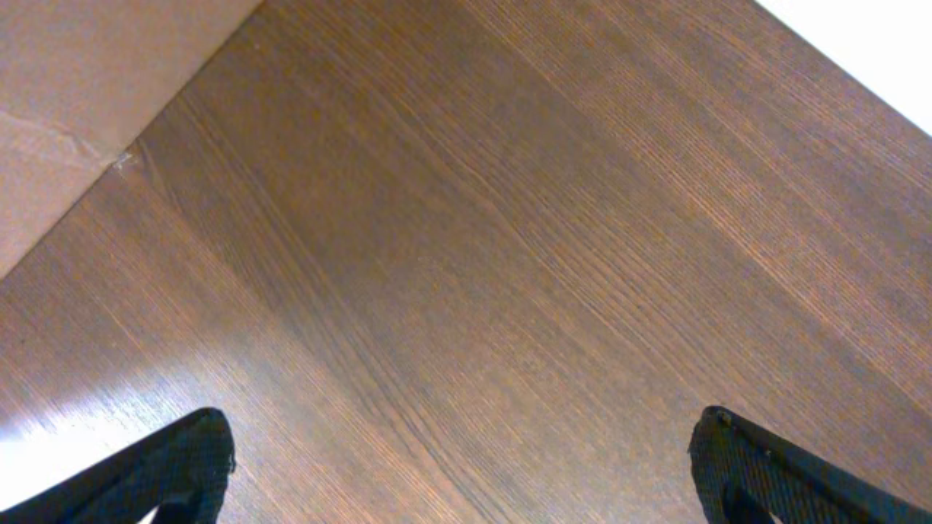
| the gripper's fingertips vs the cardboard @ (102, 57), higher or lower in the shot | Lower. |
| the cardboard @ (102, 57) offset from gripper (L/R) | Left 10 inches. |
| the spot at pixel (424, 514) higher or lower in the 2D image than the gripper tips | Lower. |
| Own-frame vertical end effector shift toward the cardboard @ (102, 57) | Up. |
